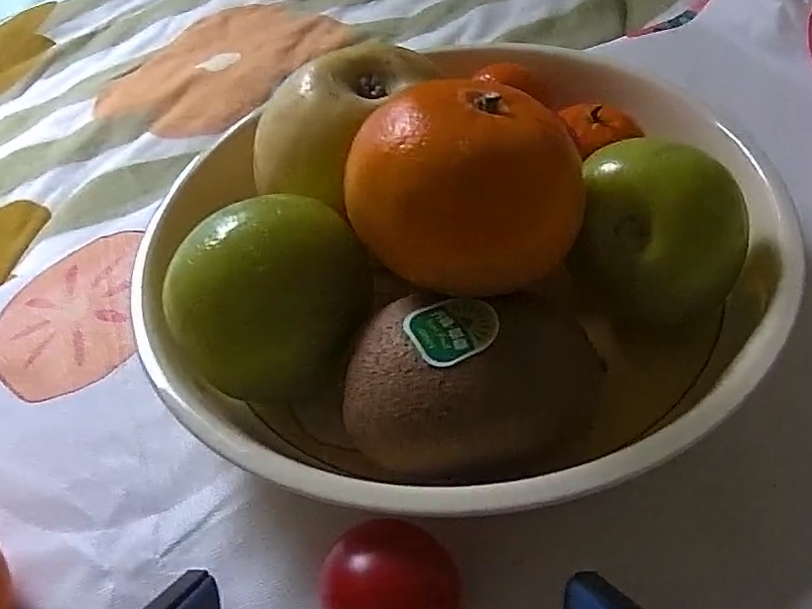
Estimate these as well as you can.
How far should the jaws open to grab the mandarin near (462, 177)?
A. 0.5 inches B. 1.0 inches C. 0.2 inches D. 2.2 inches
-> D
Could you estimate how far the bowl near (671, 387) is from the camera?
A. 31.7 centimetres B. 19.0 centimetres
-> B
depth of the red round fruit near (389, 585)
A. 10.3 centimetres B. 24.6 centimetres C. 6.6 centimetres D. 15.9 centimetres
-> D
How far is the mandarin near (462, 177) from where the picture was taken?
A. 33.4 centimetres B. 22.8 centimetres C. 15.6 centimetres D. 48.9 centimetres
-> C
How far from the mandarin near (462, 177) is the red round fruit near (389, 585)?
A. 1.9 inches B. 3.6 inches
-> B
